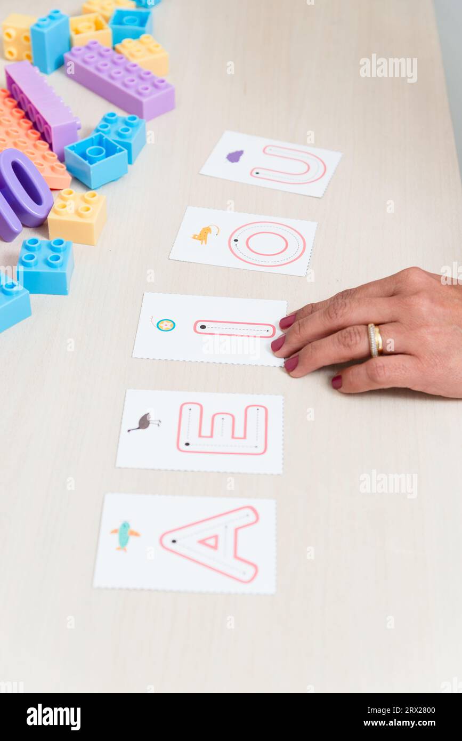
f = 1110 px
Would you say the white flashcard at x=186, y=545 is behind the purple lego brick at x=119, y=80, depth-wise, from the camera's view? No
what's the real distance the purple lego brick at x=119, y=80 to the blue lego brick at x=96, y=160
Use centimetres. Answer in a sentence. The estimated distance from the blue lego brick at x=96, y=160 to the purple lego brick at x=119, y=80 is 9.3 centimetres.
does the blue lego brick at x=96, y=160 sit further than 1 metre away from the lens No
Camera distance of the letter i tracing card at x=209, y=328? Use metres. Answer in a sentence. The camera is separated from the letter i tracing card at x=209, y=328 by 0.621 metres.
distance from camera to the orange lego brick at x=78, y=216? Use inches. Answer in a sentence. The z-distance from the camera to the orange lego brick at x=78, y=216 is 25.9 inches.
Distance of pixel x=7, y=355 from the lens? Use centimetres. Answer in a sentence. Seen from the camera, pixel x=7, y=355 lies at a depth of 60.4 centimetres.
